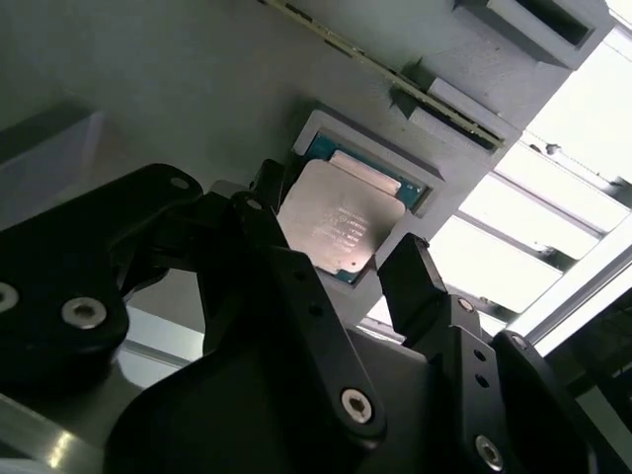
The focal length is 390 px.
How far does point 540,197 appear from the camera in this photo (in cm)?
17.2

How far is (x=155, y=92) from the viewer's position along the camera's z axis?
5.55 inches

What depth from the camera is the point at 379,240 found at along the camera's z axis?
0.516 ft

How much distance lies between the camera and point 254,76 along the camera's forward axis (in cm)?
13.8

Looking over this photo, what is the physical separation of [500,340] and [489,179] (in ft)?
0.27

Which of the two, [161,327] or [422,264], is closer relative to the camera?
[422,264]

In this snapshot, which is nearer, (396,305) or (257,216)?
(257,216)

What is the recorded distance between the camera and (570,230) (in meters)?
0.18

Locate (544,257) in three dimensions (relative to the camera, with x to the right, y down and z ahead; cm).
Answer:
(11.3, 1.1, 19.0)

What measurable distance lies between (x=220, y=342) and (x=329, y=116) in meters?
0.08

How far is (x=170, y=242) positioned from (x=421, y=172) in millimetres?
93

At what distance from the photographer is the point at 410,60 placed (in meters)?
0.13

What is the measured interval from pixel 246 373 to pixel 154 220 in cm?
4.2

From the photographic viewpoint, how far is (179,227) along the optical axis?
9.6cm

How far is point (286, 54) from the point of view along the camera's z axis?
0.13m

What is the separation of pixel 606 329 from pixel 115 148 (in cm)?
163.7

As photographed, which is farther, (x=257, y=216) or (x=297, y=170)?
(x=297, y=170)

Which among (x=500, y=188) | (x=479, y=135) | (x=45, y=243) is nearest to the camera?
(x=45, y=243)

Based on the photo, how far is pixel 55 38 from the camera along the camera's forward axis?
0.432ft

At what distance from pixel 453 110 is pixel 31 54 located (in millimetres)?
145

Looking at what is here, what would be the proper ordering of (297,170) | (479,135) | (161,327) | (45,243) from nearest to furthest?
(45,243)
(479,135)
(297,170)
(161,327)

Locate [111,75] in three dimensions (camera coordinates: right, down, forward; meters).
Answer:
(-0.073, -0.057, 0.138)

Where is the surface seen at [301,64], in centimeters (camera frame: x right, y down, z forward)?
(-0.4, -6.0, 13.6)
